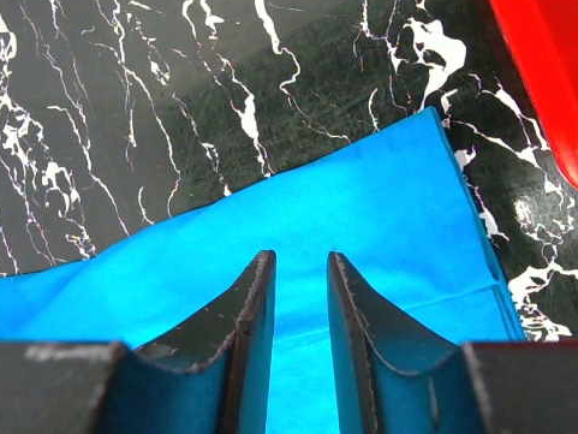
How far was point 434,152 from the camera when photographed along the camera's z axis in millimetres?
258

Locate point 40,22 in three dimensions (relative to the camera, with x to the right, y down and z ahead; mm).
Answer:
(-197, -154, 370)

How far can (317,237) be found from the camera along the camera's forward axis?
11.86 inches

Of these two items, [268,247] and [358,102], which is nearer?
[358,102]

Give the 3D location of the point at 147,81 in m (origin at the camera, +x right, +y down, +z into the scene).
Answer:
(-0.102, -0.098, 0.339)

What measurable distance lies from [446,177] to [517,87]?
0.060 meters

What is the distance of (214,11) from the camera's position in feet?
1.007

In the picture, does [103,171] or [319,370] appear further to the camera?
[103,171]

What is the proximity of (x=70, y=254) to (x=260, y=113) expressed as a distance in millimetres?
215

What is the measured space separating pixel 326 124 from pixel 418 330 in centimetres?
21.8

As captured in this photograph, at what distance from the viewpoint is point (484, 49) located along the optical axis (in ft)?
0.807

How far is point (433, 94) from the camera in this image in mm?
261

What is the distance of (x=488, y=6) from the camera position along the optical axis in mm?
241

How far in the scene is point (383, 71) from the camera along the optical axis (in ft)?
0.885

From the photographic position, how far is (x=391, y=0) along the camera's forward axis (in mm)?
261

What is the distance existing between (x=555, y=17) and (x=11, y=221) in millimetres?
443

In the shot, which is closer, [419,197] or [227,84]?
[419,197]

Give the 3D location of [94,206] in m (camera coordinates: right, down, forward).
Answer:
(-0.156, -0.009, 0.381)

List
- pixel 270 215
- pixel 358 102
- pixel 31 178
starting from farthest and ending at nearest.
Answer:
pixel 31 178
pixel 270 215
pixel 358 102

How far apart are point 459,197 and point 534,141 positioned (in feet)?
0.160

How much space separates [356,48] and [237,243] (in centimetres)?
14.9

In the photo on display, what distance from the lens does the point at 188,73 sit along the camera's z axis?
1.062ft

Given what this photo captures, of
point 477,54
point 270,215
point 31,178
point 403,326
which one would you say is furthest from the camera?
point 31,178
